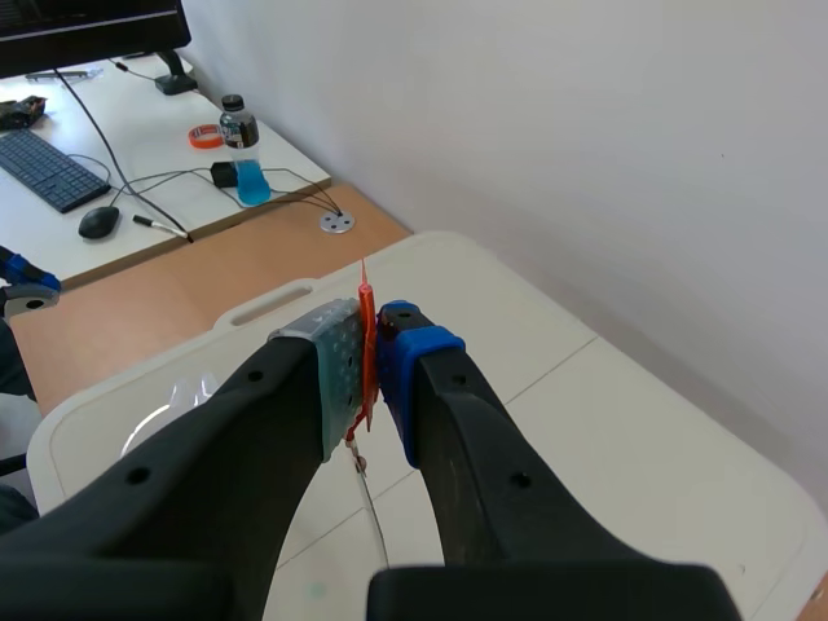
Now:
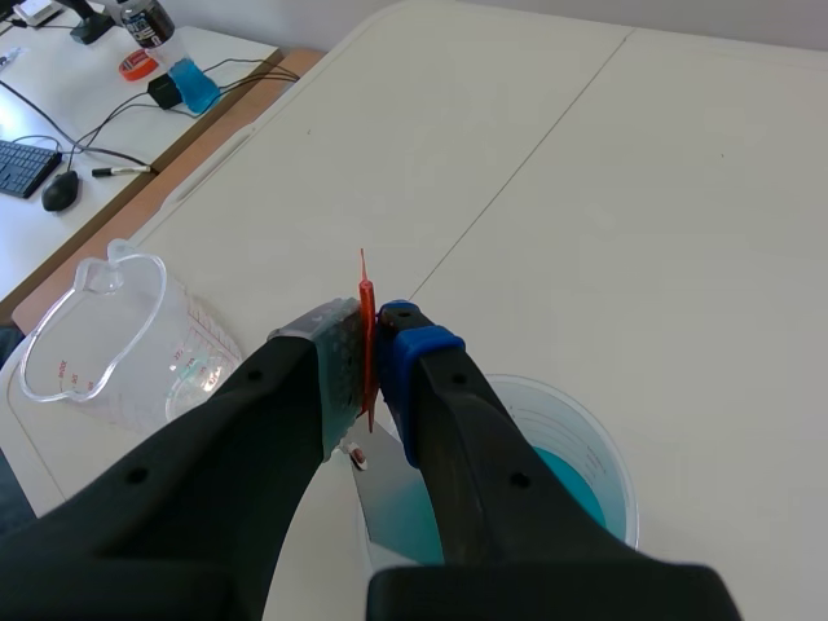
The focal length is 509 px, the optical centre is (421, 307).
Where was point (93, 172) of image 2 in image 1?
[135, 217]
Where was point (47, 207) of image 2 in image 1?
[81, 232]
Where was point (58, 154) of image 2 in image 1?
[108, 187]
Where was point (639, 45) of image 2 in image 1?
[597, 350]
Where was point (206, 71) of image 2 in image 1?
[264, 171]
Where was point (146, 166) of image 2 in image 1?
[185, 232]
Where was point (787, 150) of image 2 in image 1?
[662, 471]
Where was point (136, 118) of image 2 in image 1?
[190, 185]
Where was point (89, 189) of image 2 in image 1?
[126, 231]
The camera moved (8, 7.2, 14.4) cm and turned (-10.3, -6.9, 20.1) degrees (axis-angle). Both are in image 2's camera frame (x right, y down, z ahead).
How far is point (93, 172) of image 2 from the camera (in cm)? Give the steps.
Match in image 1: (135, 217)
Lens distortion: small
Without the rotation = (135, 217) rotated by (10.3, 6.9, -20.1) degrees = (175, 222)
Disparity in x = 175 - 93 = 82 px
Pixels from centre = 175 - 421 = -246 px
Depth = (focal length * move right - pixels from centre * move ahead) / disparity = (509 * 8 - (-246) * 14.4) / 82 = (4072 - (-3542.4)) / 82 = 7614.4 / 82 = 92.9 cm
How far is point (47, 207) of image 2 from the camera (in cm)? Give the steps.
Match in image 1: (81, 232)
Lens distortion: small
Without the rotation = (81, 232) rotated by (10.3, 6.9, -20.1) degrees = (137, 253)
Disparity in x = 137 - 47 = 90 px
Pixels from centre = 137 - 421 = -284 px
Depth = (focal length * move right - pixels from centre * move ahead) / disparity = (509 * 8 - (-284) * 14.4) / 90 = (4072 - (-4089.6)) / 90 = 8161.6 / 90 = 90.7 cm
